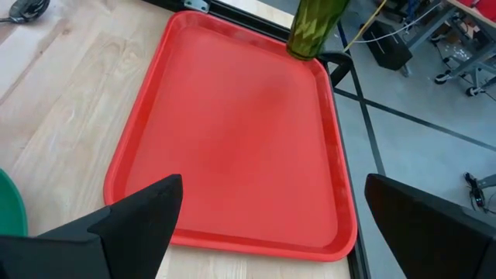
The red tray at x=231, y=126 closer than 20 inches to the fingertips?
yes
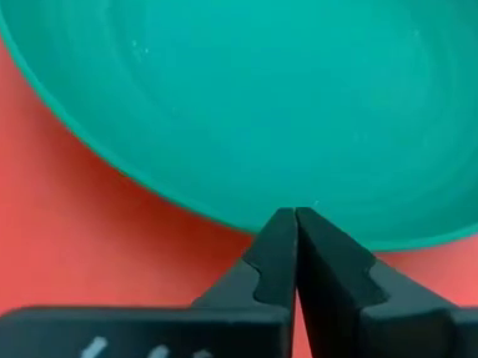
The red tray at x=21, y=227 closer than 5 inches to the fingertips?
yes
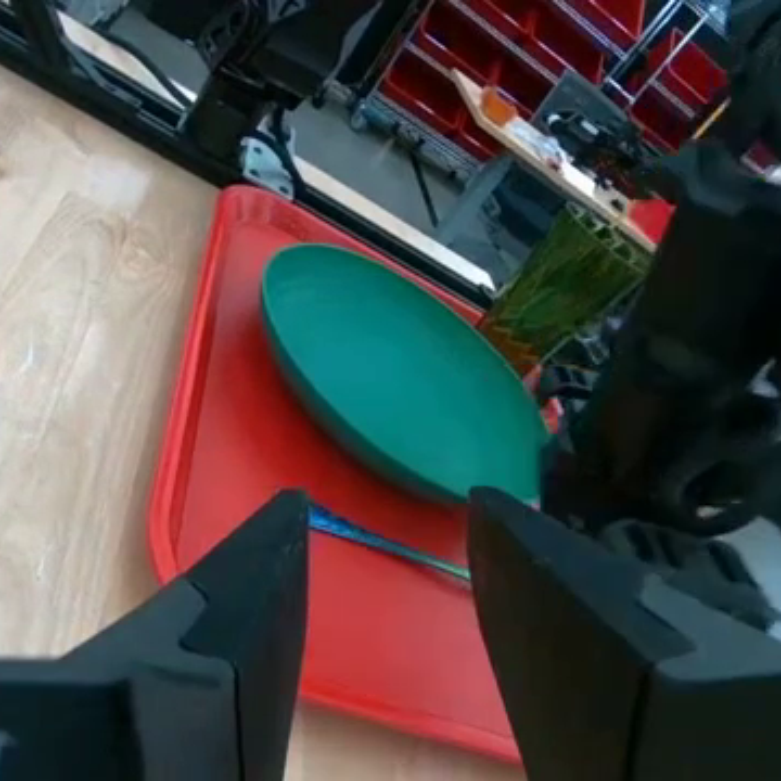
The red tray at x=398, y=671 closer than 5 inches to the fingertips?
no
